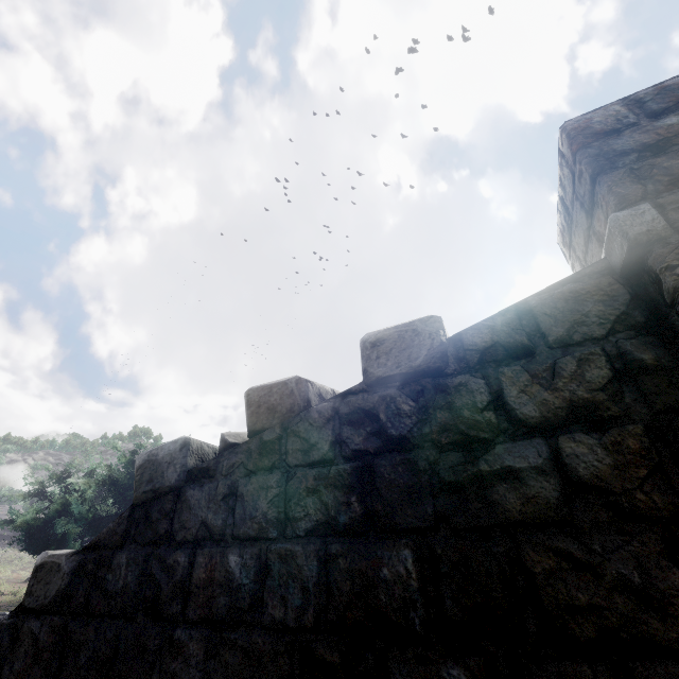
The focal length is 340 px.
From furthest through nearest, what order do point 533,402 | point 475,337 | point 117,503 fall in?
point 117,503 → point 475,337 → point 533,402

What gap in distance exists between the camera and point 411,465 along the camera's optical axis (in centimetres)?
219

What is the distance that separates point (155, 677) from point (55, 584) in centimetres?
151

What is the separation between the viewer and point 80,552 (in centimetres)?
315

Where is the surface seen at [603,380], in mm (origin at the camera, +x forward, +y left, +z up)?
(1925, -1495, -232)

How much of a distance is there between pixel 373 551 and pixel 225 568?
1.16 m

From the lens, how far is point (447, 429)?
2.19 m

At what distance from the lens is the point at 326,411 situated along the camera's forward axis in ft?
8.78

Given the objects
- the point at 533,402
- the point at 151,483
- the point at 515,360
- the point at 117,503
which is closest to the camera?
the point at 533,402

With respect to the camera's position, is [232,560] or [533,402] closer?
[533,402]

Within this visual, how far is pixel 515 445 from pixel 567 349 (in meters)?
0.68

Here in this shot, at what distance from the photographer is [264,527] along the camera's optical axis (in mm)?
2447

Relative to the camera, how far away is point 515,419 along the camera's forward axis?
6.68ft

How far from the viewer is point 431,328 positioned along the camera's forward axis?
8.34ft

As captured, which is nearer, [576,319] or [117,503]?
[576,319]

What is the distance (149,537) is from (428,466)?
2.47 meters

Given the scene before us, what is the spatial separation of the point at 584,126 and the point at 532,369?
1.87 meters

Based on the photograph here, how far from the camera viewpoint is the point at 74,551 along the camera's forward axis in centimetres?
317

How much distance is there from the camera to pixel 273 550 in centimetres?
234

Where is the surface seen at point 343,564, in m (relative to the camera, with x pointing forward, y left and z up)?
(2.09, -0.02, -1.39)

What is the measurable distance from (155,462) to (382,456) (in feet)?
7.38

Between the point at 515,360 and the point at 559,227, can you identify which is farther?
the point at 559,227

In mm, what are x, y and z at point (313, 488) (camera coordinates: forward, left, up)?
(2418, 185, -1062)
